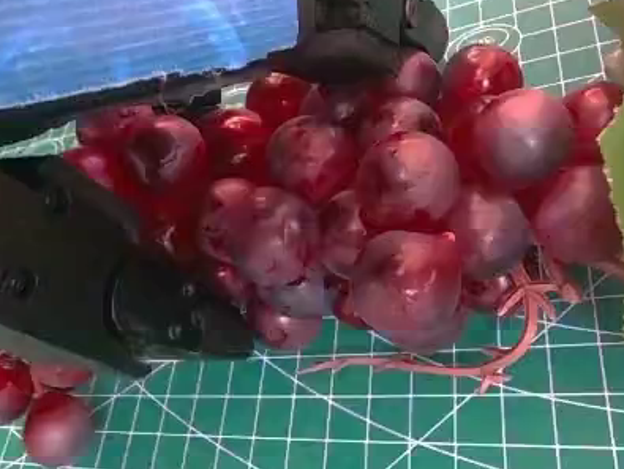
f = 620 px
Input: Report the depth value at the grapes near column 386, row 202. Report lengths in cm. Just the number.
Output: 10.6
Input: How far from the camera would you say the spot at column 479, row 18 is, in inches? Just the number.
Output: 7.1
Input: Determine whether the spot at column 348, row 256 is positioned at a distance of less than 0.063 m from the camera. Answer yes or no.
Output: no
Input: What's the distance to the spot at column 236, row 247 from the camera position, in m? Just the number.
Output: 0.103
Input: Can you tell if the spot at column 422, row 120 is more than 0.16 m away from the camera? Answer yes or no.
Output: no
